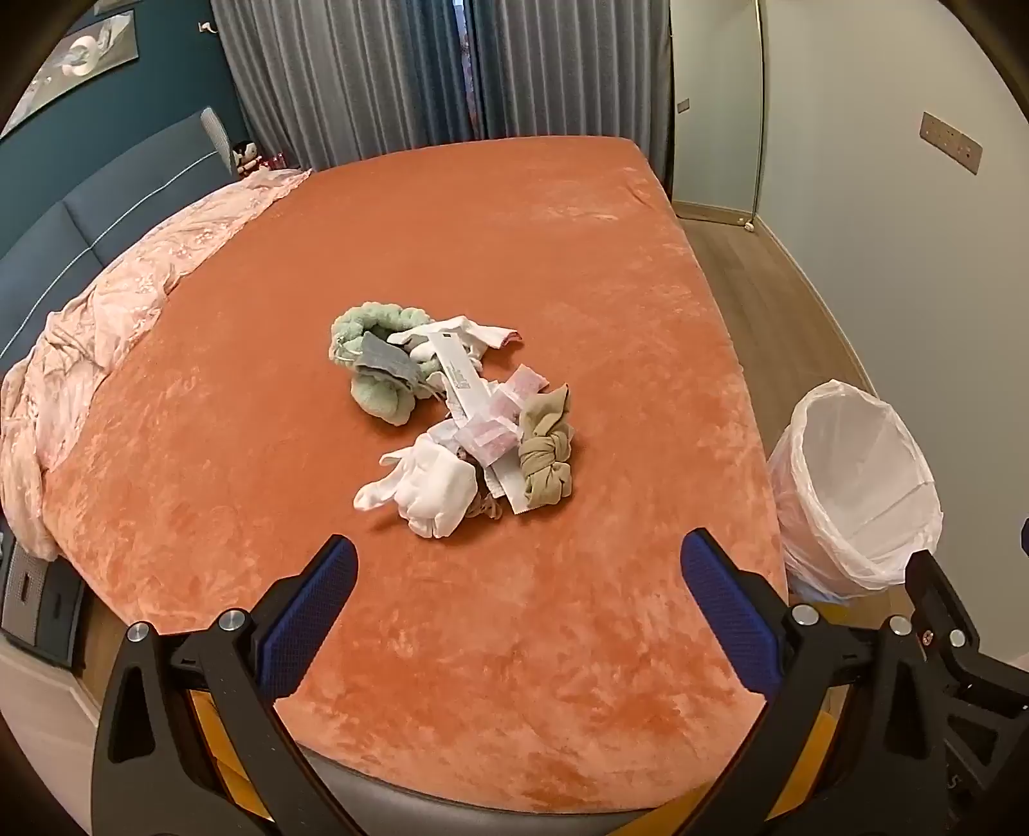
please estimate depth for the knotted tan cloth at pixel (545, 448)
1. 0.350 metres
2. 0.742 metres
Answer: 1
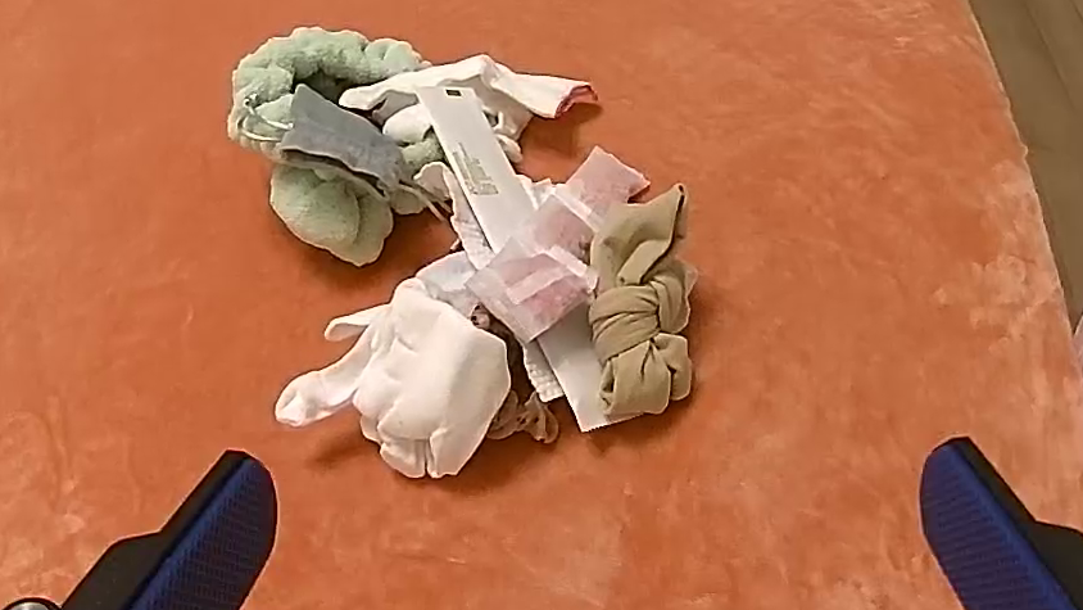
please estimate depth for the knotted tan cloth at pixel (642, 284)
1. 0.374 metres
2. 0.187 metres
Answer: 1
